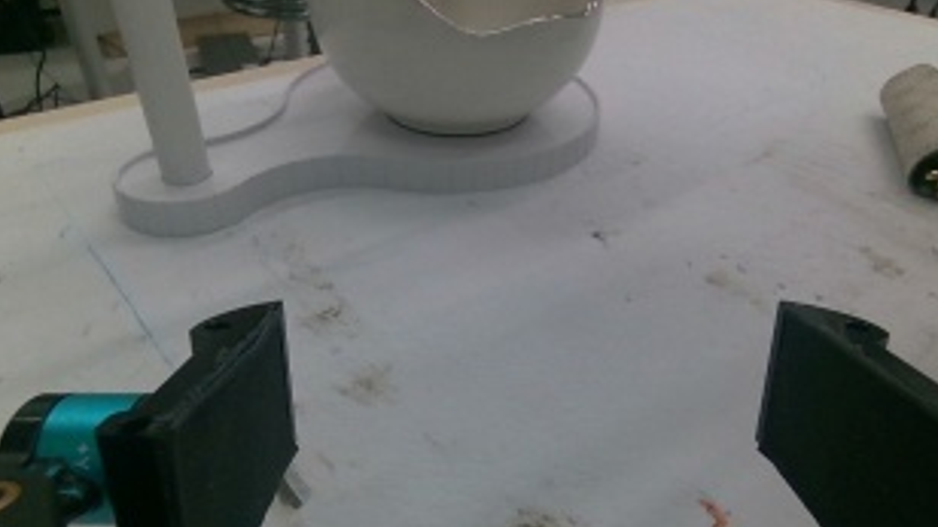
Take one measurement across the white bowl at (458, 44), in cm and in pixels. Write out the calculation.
Real size ≈ 11.8 cm
Edge pixels: (324, 51), (589, 51)
Size in the image = 589 − 324 = 265 px
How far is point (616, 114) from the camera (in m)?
0.381
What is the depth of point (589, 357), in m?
0.222
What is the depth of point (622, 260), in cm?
26.6
